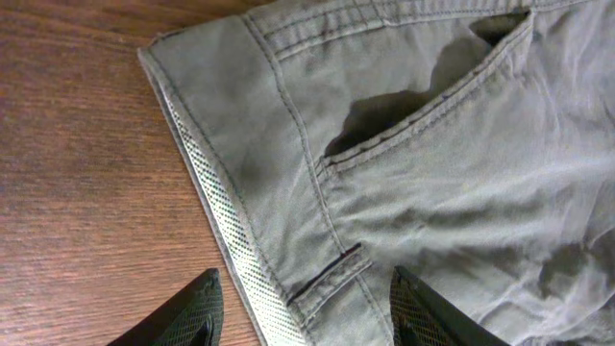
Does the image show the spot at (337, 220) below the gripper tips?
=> No.
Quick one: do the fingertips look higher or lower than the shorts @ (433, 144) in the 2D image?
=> Lower.
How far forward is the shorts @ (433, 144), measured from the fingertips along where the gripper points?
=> 70 millimeters.
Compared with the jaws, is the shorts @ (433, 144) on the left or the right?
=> Right.
